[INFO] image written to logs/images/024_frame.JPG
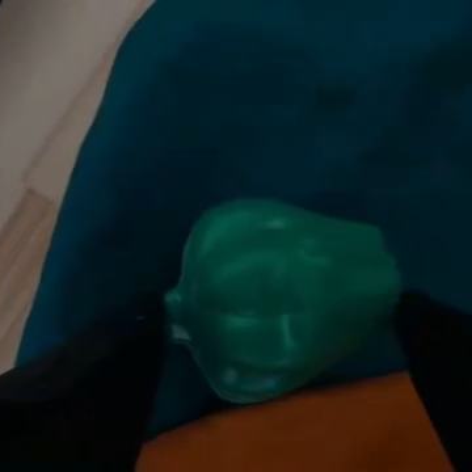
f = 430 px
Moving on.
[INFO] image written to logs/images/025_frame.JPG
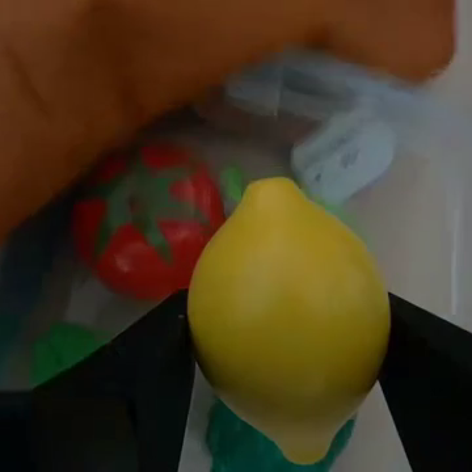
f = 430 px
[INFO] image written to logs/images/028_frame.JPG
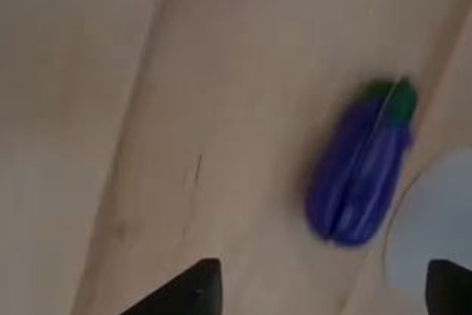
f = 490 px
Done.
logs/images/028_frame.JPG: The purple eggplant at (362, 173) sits 19 cm from the camera.
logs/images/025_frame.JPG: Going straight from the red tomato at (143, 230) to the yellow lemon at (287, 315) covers 7 cm.
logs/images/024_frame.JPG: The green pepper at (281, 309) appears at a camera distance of 9 cm.
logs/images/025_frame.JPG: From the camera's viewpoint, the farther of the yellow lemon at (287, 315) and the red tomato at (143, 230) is the red tomato.
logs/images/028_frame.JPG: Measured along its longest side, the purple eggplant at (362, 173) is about 7 cm.
